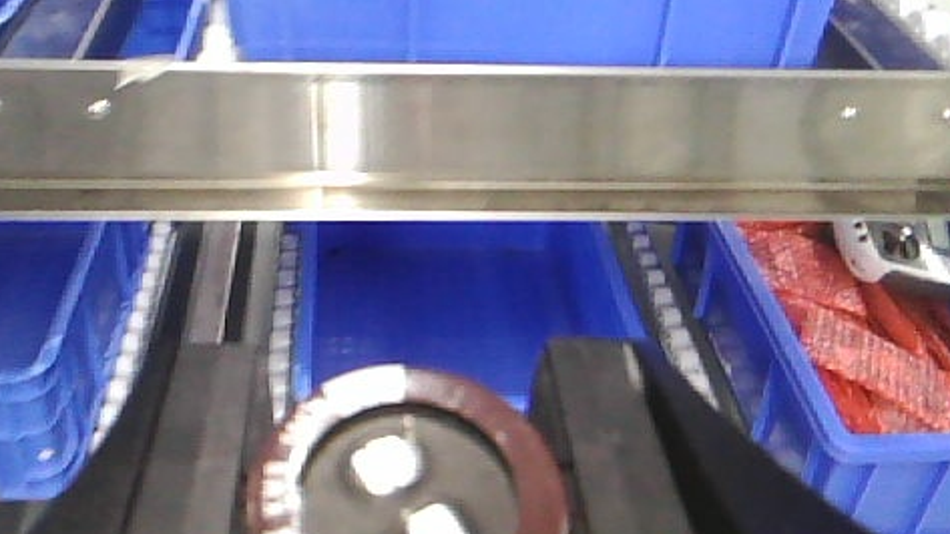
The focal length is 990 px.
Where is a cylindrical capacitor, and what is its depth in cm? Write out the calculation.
Position in the image: (410, 508)
Edge pixels: (248, 511), (567, 511)
Apparent span = 567 - 248 = 319 px
Real span ~ 2.8 cm
Distance from the camera = focal length * real span / apparent span = 990 * 2.8 / 319 = 8.7 cm
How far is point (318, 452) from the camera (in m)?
0.093
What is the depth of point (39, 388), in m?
0.846
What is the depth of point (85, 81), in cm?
52.3
